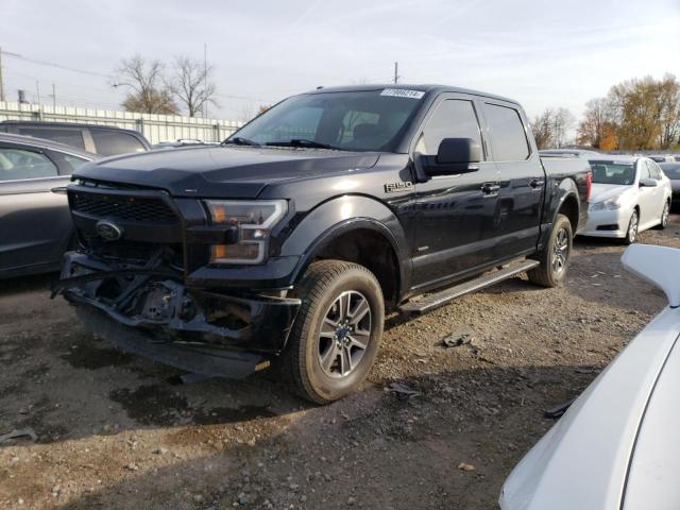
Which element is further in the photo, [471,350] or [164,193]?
[471,350]

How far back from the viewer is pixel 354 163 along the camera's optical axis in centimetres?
323

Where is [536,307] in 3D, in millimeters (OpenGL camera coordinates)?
(1979, -531, -5336)

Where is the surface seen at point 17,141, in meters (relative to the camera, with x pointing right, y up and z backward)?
(-3.11, 1.09, -5.09)

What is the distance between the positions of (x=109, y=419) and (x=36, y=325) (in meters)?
1.75

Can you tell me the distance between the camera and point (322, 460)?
2652 mm

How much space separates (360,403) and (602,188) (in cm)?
801

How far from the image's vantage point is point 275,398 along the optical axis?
323 cm

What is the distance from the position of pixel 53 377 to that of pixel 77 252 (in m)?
0.81

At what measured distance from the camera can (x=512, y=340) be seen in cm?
438

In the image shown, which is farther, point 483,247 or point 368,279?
point 483,247

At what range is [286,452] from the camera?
271 centimetres

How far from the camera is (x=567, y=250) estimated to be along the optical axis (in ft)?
20.4

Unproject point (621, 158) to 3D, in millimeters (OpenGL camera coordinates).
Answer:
(5537, 1894, -10414)

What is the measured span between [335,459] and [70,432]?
1399 millimetres

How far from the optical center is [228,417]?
3.01 metres

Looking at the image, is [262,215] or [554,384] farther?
[554,384]

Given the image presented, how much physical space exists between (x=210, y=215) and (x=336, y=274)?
774 mm

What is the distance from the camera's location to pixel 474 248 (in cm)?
420

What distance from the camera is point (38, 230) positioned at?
16.1 feet

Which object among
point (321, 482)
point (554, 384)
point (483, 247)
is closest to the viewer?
point (321, 482)

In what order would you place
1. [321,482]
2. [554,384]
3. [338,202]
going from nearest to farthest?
[321,482] < [338,202] < [554,384]

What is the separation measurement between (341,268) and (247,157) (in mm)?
859
